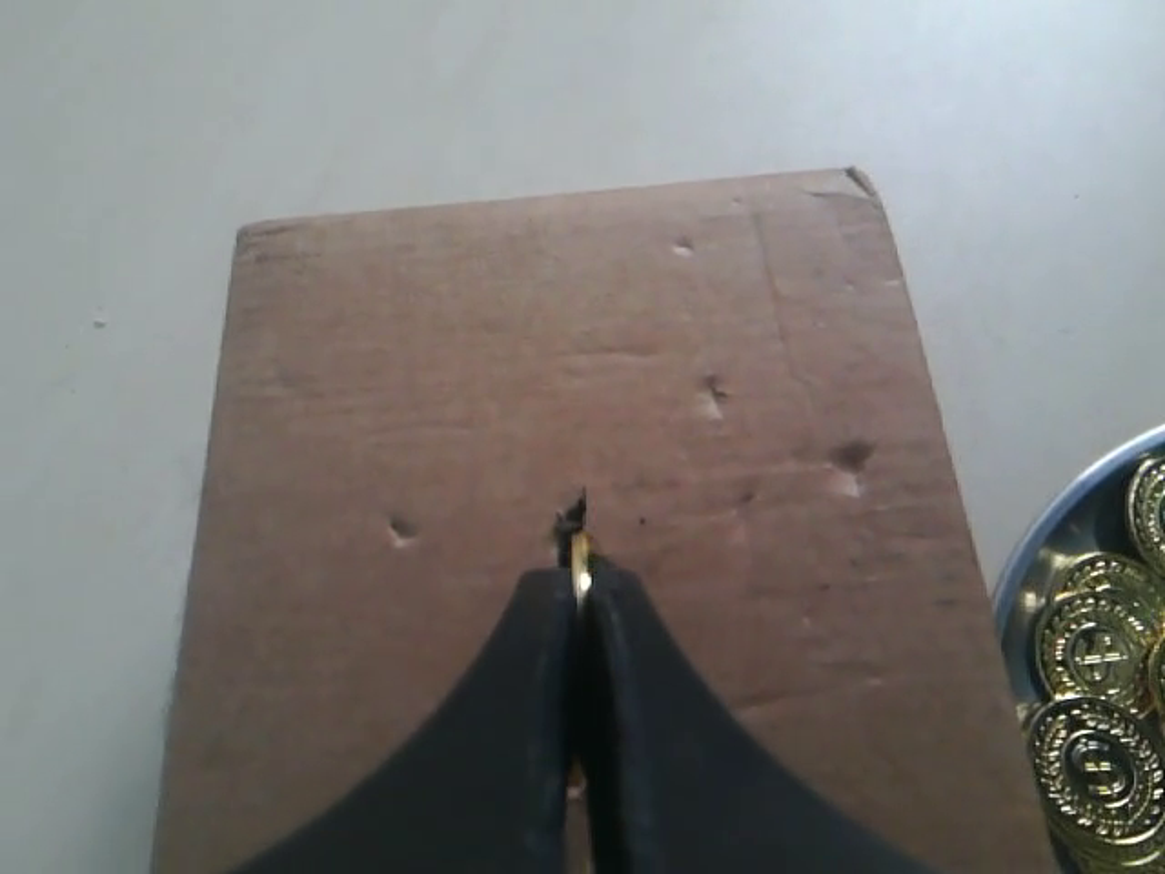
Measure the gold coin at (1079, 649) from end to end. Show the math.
Actual span ≈ 2.7 cm
Edge pixels: (1037, 647), (1148, 653)
Span in the image = √((1148 − 1037)² + (653 − 647)²) = 111 px
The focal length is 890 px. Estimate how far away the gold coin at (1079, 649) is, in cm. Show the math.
Depth = focal length × actual span ÷ span in the image = 890 × 2.7 ÷ 111 = 21.6 cm
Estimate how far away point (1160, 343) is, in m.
0.268
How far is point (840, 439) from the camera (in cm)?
15.5
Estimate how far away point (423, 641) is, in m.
0.144
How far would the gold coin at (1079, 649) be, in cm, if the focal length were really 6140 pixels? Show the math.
Depth = focal length × actual span ÷ span in the image = 6140 × 2.7 ÷ 111 = 149.4 cm
